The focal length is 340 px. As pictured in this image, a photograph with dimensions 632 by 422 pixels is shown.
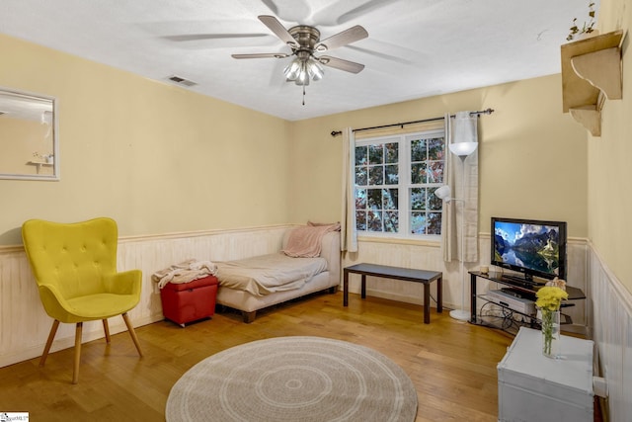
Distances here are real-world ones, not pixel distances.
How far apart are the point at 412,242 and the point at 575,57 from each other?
3.28 meters

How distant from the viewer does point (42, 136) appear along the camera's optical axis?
2.91m

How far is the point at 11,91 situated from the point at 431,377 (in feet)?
13.0

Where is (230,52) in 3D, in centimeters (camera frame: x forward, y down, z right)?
(304, -142, -77)

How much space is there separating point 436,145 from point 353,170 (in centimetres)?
116

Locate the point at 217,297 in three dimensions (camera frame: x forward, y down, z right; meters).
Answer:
(3.91, 1.00, -1.14)

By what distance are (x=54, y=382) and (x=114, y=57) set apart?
274 centimetres

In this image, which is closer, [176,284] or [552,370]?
[552,370]

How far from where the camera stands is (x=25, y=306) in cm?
282

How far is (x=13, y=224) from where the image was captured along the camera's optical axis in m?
2.77

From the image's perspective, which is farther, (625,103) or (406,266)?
(406,266)

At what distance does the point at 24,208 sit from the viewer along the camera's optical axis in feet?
9.26

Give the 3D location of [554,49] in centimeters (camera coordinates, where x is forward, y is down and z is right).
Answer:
(292, -139, 206)

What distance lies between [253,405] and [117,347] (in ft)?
5.42

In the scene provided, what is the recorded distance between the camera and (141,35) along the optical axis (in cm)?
271

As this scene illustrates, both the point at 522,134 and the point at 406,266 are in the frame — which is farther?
the point at 406,266

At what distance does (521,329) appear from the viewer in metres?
2.17

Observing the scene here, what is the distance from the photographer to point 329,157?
5.13m

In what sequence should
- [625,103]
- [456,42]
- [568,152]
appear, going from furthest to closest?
[568,152]
[456,42]
[625,103]

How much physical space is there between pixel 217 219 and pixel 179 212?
560 mm

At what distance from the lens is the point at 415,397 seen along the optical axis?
7.23ft

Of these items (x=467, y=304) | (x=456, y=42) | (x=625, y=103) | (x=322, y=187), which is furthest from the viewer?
(x=322, y=187)

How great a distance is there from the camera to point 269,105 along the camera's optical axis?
4.64 metres
